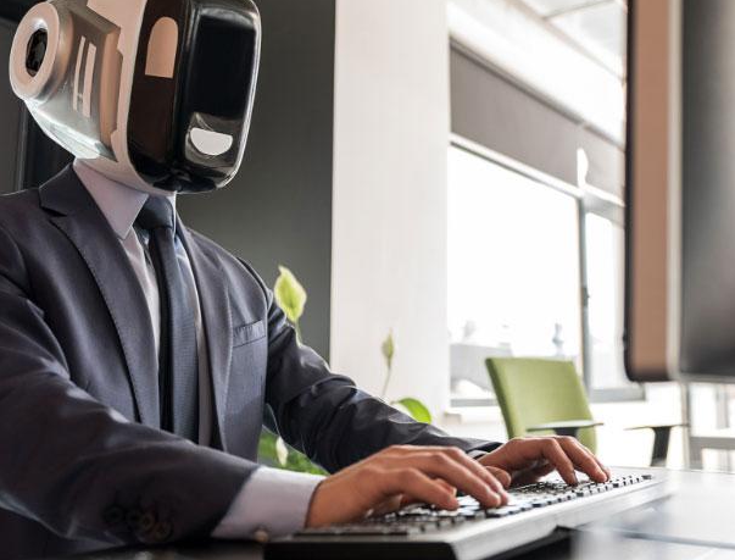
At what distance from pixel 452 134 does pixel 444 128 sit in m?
0.28

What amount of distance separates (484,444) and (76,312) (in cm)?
52

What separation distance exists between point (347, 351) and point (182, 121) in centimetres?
233

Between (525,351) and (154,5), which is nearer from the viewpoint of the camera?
(154,5)

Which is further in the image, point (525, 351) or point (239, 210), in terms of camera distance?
point (525, 351)

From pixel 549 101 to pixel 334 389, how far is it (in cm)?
427

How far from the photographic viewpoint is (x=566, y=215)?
18.3 feet

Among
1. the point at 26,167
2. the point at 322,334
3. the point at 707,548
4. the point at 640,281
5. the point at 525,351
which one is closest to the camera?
the point at 640,281

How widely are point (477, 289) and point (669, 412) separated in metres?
2.58

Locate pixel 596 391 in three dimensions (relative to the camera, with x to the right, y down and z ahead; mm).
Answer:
(1515, 732, 5702)

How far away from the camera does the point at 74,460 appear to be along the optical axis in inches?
29.4

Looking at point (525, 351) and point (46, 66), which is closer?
point (46, 66)

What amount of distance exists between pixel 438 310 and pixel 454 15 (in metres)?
1.46

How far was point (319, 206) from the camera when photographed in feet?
10.9

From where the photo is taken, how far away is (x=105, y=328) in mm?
1069

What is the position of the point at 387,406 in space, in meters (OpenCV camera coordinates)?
(0.03, 0.18, 1.24)

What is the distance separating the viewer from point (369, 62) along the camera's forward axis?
355cm

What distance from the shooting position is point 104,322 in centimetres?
107

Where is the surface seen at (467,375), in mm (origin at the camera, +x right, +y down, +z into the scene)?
(504, 477, 4359)

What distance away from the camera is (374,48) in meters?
3.59

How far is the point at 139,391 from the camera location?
3.49 feet

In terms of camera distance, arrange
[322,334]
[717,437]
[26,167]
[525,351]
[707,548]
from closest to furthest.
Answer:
[707,548] → [717,437] → [322,334] → [26,167] → [525,351]

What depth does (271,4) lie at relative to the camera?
11.8 ft
